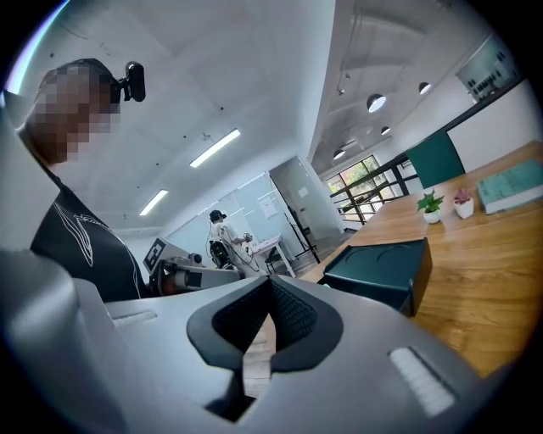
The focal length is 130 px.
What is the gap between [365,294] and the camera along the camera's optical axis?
210 mm

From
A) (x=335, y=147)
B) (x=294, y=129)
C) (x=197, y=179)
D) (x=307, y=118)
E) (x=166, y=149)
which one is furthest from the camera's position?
(x=335, y=147)

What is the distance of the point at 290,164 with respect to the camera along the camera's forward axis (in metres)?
3.348

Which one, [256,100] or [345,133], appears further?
[345,133]

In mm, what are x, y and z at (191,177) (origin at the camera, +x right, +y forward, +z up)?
(-2330, 3306, 1090)

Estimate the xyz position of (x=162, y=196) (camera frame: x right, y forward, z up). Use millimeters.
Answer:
(-2572, 2481, 443)

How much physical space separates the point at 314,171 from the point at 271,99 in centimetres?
197.2

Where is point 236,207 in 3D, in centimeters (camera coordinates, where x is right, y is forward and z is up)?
(-94.1, 336.7, 20.7)

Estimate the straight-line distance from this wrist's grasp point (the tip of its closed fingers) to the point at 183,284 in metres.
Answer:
0.133

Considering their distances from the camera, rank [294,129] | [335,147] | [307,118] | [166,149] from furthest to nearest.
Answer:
[335,147] → [294,129] → [166,149] → [307,118]

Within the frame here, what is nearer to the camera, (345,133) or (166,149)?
(166,149)

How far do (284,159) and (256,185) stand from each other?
986 millimetres

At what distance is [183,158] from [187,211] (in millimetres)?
1683

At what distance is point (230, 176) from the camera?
339.0 cm

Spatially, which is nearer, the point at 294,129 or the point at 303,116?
the point at 303,116

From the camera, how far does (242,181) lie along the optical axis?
131.14 inches

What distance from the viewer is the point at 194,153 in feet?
9.130

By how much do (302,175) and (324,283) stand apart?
319.9cm

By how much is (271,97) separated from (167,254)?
3.378 metres

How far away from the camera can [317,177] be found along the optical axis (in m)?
2.961

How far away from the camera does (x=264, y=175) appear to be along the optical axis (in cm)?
329.4

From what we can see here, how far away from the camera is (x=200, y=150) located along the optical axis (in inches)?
110.29

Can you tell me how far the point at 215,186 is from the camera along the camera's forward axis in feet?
11.437

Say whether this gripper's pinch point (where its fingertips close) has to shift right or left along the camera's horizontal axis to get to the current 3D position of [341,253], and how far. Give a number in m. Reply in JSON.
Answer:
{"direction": "right", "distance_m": 0.229}

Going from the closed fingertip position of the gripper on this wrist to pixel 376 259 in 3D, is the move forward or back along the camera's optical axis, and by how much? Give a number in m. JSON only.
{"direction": "forward", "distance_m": 0.138}

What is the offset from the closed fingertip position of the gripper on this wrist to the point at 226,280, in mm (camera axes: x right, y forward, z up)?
(-52, 48, -34)

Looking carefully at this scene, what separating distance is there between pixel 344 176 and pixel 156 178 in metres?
6.890
